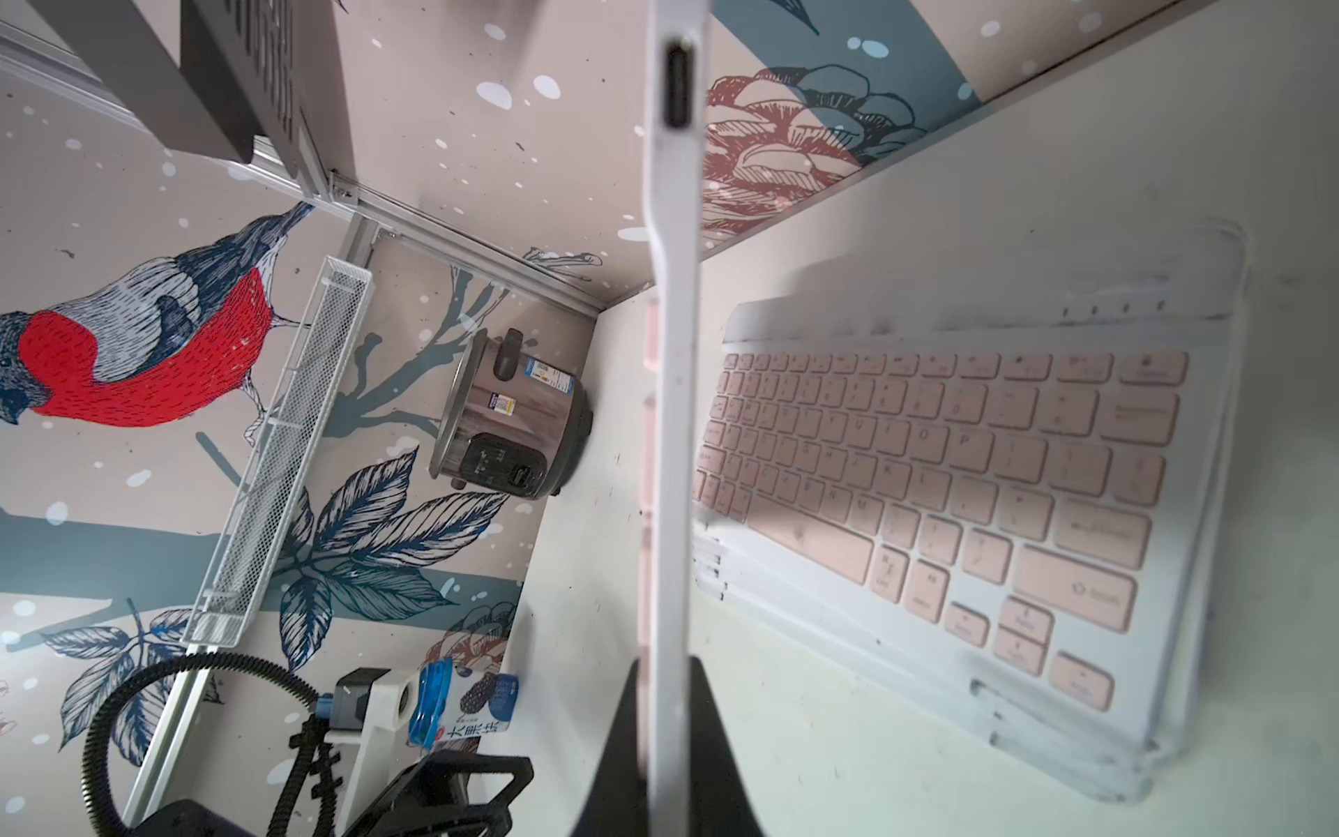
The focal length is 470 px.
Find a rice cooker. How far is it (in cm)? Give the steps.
Location: (518, 416)
Opposite edges: (448, 398), (586, 438)
Apparent span = sqrt((586 - 448)**2 + (438 - 398)**2) = 144 px
Real span ~ 18.2 cm
Depth = focal length * real span / apparent span = 470 * 18.2 / 144 = 59.4 cm
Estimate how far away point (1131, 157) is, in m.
0.192
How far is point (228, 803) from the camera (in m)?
0.623
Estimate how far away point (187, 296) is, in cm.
59.9
